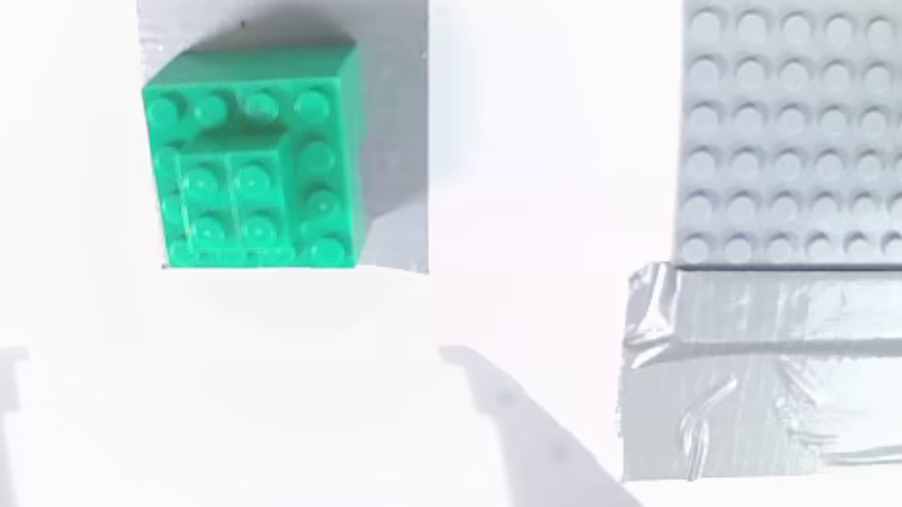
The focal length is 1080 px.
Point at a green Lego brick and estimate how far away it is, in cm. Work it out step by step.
Position in the image: (254, 129)
Endpoints: (252, 51), (259, 266)
Span in the image = √((259 - 252)² + (266 - 51)²) = 215 px
Physical span ≈ 3.5 cm
Distance = focal length × physical span / span in the image = 1080 × 3.5 / 215 = 17.6 cm
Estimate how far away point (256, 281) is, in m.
0.20
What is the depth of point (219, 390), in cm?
20.7
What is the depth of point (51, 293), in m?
0.21
